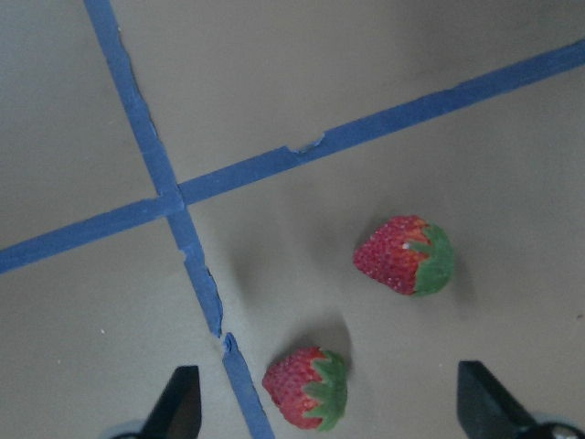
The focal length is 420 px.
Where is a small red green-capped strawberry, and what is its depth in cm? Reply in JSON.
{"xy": [305, 384], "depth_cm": 16.5}
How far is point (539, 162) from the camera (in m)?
0.179
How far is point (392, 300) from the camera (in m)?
0.187
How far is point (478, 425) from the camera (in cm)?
12.9
